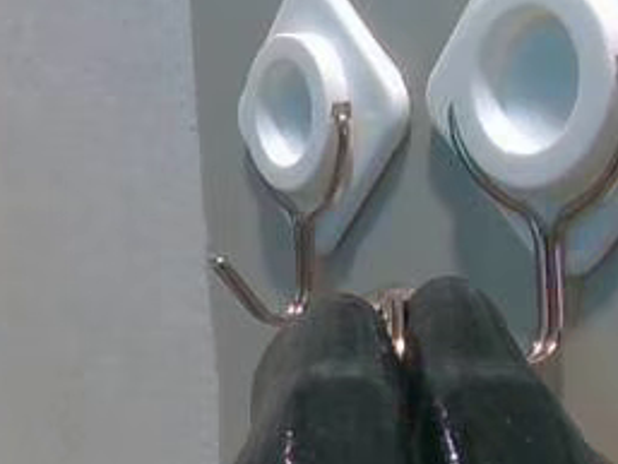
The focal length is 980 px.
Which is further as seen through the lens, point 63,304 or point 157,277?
point 63,304

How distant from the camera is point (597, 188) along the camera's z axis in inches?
4.85

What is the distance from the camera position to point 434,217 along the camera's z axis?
0.159 m

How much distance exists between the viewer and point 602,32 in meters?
0.118

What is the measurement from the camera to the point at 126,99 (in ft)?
0.854

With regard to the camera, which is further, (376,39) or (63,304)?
(63,304)

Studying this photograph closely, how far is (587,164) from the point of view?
12.2cm

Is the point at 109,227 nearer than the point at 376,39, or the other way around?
the point at 376,39

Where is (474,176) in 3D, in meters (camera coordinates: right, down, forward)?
(0.023, -0.008, 0.139)

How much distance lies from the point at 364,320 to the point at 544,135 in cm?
5.2

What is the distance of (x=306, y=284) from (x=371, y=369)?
113 mm

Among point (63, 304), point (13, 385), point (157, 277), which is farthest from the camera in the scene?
point (13, 385)

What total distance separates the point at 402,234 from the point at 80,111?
0.151 meters

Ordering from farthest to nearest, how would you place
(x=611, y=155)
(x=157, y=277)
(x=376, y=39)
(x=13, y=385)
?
(x=13, y=385), (x=157, y=277), (x=376, y=39), (x=611, y=155)

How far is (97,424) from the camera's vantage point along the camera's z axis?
0.994 ft

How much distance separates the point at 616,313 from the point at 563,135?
0.084ft

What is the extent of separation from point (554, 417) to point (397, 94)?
9.5 cm

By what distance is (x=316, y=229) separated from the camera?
182mm

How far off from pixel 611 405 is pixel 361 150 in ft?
0.197

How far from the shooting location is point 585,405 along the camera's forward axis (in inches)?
5.37

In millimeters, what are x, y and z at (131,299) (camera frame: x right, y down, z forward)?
(-50, 19, 271)

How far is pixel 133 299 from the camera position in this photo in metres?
0.270

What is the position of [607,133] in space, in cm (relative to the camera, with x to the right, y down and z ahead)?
(3.6, -1.2, 11.9)
